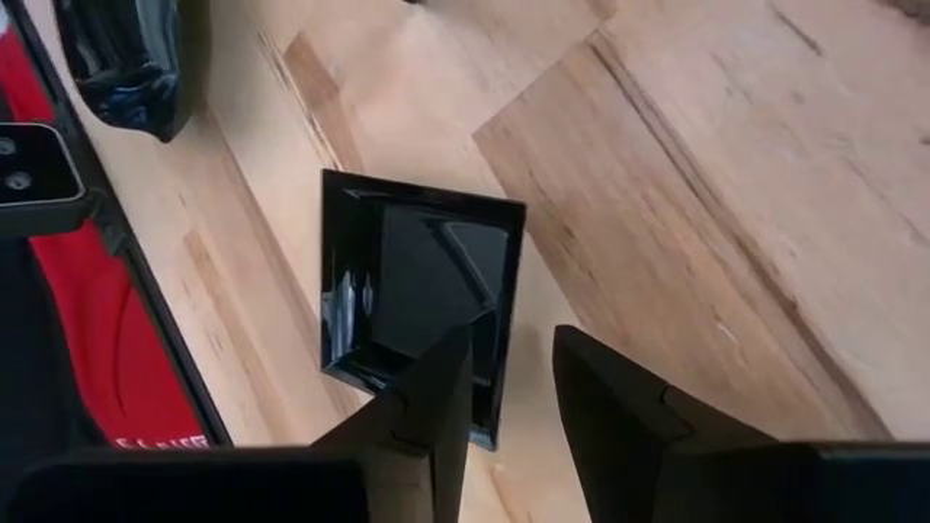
Prompt: How far off is the square plate @ (414, 291) from the hand's fingertips? Answer in cm. Just the number.
Response: 3.9

